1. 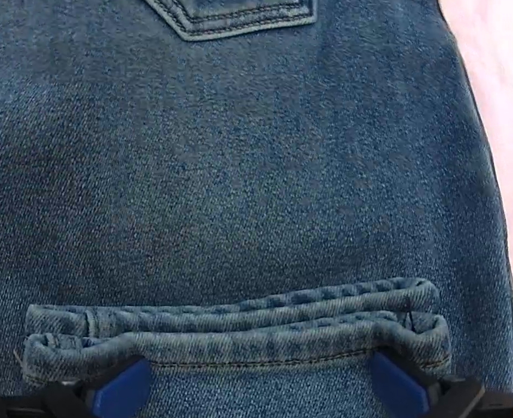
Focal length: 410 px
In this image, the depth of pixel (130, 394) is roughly 10 cm.
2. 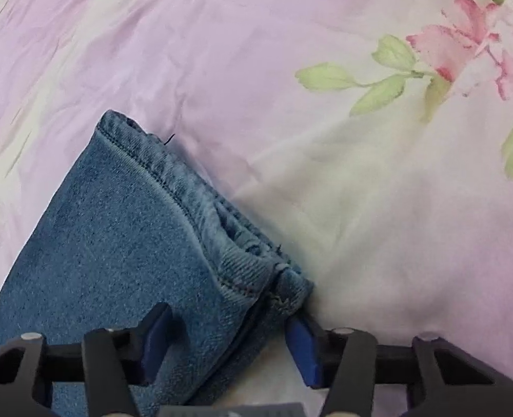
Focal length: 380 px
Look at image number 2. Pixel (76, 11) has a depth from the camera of 47 cm.
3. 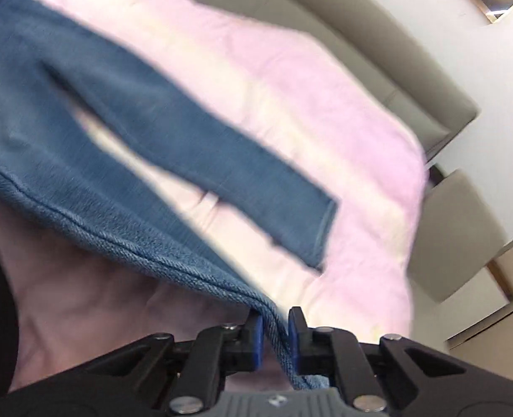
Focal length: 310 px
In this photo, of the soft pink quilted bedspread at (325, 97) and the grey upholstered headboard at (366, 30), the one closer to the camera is the soft pink quilted bedspread.
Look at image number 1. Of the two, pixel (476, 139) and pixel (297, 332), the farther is pixel (476, 139).
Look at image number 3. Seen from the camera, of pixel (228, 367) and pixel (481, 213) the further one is pixel (481, 213).
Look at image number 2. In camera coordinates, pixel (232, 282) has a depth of 12 cm.
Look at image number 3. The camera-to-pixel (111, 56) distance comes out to 44 cm.
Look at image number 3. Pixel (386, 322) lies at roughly 41 cm from the camera.
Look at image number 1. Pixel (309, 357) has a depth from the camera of 12 cm.
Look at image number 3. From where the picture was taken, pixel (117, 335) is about 19 cm away.
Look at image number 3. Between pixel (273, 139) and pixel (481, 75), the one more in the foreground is pixel (273, 139).
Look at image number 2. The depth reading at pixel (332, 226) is 14 cm.
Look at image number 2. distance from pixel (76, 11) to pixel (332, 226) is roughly 54 cm
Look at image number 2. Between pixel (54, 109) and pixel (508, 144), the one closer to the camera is pixel (508, 144).
